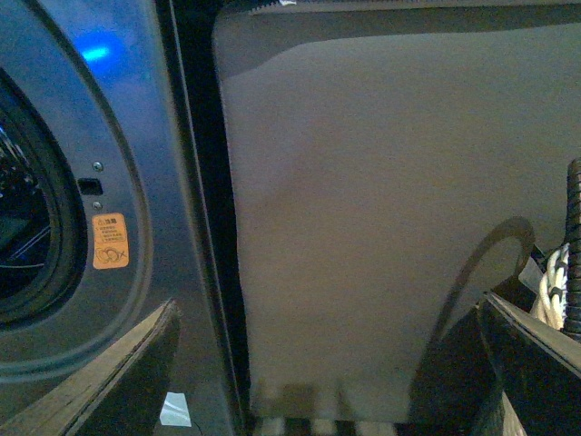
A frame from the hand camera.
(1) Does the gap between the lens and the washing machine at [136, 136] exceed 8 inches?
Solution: Yes
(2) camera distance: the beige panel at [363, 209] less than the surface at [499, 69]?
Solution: No
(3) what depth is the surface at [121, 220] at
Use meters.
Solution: It's about 0.334 meters away.
